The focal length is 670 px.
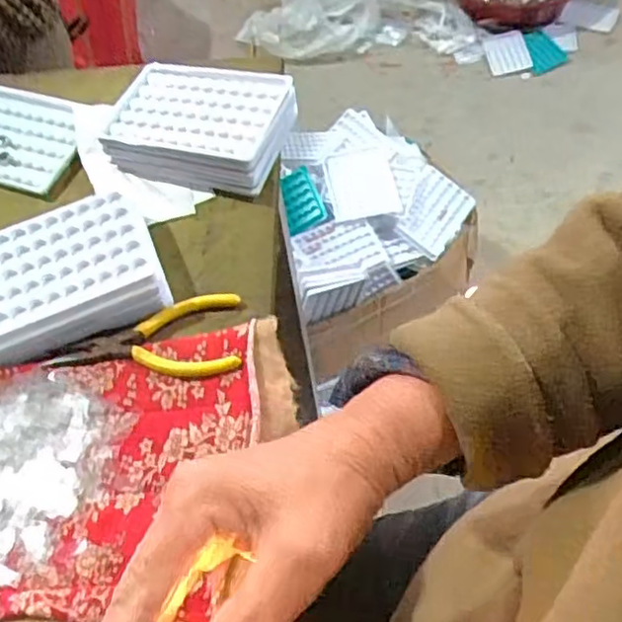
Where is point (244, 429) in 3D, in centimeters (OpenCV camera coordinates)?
(-3.8, 6.8, 38.2)

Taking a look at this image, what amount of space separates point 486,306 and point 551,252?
0.154 ft

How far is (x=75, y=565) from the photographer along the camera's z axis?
35.1 centimetres

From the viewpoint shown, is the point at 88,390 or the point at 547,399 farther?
the point at 88,390

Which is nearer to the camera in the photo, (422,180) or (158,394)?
(158,394)

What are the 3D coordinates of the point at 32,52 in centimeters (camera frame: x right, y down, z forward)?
(-30.3, -28.0, 72.4)

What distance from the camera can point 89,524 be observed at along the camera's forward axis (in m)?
0.364

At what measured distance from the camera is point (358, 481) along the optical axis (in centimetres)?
26.3

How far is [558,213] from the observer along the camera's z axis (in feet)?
4.551

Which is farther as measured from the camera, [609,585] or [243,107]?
[243,107]

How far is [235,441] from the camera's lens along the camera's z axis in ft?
1.242

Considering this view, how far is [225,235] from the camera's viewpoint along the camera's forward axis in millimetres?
479

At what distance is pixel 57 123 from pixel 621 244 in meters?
0.442

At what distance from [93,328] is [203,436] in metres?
0.109

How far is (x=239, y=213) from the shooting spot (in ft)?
1.603

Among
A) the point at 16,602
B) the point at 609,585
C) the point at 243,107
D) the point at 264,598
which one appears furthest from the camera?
the point at 243,107

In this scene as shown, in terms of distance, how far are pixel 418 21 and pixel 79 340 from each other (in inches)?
58.70

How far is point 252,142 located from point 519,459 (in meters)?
0.294

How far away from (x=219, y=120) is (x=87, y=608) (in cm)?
33.1

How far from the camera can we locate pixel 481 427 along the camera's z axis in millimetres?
283

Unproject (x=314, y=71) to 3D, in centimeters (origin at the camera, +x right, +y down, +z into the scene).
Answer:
(0.8, -58.0, 161.3)

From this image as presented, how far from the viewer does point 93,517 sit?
366 mm

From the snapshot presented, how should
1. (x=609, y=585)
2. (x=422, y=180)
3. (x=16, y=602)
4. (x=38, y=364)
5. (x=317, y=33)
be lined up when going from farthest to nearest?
1. (x=317, y=33)
2. (x=422, y=180)
3. (x=38, y=364)
4. (x=16, y=602)
5. (x=609, y=585)
